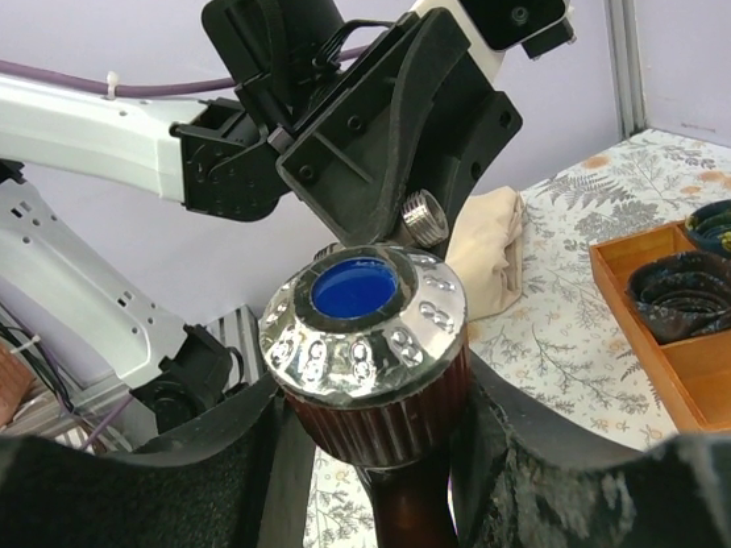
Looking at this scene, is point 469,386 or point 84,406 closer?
point 469,386

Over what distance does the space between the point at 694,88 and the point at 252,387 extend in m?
0.85

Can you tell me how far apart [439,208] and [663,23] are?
0.75m

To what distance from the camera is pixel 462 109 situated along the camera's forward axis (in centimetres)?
24.3

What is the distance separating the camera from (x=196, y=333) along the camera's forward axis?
50.5cm

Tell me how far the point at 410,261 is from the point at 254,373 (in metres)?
0.61

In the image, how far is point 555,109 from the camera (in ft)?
2.73

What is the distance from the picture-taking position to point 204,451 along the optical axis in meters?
0.07

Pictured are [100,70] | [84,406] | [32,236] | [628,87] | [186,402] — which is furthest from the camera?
[628,87]

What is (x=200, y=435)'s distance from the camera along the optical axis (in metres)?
0.08

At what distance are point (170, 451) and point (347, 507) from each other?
42.4cm

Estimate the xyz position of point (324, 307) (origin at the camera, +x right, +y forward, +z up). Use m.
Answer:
(-0.007, 0.088, -0.006)

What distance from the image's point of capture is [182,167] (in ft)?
1.10

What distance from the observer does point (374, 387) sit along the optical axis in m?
0.08

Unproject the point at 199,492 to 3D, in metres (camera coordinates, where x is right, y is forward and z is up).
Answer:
(-0.017, 0.053, -0.023)

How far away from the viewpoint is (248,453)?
0.07 metres

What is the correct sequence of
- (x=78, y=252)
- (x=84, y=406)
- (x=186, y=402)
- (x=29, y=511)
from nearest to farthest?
1. (x=29, y=511)
2. (x=78, y=252)
3. (x=186, y=402)
4. (x=84, y=406)

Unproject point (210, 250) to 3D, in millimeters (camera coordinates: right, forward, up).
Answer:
(-233, 783, 34)

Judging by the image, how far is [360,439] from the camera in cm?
8.7

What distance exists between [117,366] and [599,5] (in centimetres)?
82.0

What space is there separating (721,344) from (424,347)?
1.380 ft

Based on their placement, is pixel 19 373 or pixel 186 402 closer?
pixel 186 402

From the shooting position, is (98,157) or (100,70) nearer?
(98,157)
